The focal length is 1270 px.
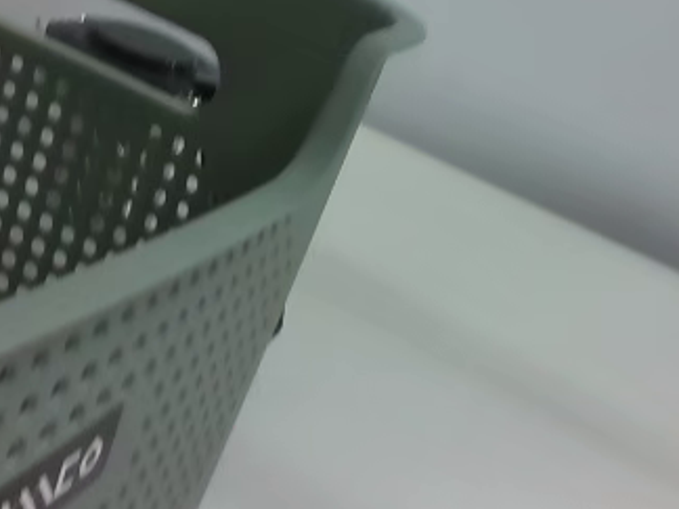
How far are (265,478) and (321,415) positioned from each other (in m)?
0.064

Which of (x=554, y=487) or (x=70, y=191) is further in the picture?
(x=554, y=487)

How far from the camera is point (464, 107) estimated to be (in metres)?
0.977

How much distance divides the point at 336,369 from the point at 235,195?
0.576 feet

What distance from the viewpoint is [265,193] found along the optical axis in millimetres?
305

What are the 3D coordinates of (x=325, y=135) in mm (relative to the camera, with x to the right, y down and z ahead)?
(-3, -31, 329)

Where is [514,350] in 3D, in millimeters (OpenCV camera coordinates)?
(91, 50, 677)

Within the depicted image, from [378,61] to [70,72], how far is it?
6.13 inches

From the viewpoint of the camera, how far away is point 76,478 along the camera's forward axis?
275mm

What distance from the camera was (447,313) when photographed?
0.691 metres

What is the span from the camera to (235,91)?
0.419 meters

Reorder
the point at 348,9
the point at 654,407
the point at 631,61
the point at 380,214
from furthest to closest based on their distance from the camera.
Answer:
the point at 631,61, the point at 380,214, the point at 654,407, the point at 348,9

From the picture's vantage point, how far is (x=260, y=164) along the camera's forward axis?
16.52 inches

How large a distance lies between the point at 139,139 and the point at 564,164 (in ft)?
1.888

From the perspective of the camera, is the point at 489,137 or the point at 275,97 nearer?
the point at 275,97

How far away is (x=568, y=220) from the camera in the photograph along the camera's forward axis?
925 mm

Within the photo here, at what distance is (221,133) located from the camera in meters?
0.425

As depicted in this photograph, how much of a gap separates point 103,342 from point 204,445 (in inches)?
4.98

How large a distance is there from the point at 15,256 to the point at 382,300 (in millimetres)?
253

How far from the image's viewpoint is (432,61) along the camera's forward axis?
97.6cm

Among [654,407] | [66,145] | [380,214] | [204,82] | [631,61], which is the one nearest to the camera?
[66,145]

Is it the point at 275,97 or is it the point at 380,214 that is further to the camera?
the point at 380,214

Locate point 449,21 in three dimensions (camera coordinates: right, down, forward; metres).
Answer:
(0.083, -0.176, 0.964)
